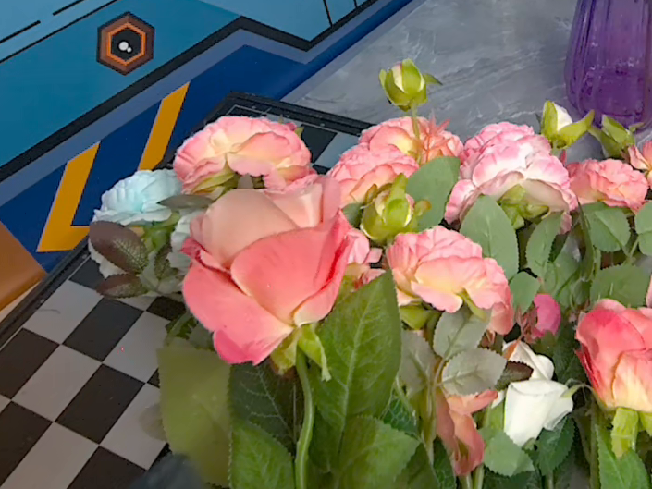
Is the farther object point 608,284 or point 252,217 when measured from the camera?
point 608,284

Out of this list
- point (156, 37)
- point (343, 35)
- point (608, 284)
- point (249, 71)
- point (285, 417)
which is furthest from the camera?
point (343, 35)

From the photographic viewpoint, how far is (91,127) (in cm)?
55.7

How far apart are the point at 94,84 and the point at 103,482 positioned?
27.9 centimetres

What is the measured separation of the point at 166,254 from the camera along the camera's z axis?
1.418ft

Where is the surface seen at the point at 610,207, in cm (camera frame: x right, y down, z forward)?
(18.7, -2.0, 38.4)

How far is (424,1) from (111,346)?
45.5cm

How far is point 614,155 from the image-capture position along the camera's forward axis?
17.97 inches

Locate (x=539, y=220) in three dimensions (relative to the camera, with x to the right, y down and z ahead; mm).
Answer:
(128, -12, 363)

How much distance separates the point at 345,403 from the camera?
274 mm

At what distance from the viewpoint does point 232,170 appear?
0.388 metres

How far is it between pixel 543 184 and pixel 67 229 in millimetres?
406

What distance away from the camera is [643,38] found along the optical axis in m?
0.418

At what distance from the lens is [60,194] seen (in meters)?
0.571

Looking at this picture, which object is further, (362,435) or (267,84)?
(267,84)

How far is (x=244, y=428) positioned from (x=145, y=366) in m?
0.176

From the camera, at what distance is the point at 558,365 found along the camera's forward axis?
1.195 ft
